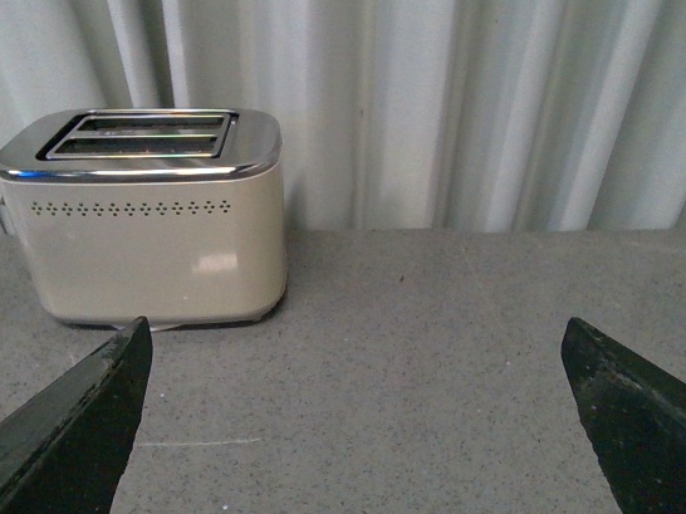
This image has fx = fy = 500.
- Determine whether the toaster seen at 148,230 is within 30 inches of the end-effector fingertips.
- yes
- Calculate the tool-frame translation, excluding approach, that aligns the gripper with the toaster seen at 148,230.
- left: 5.7 inches; down: 6.2 inches
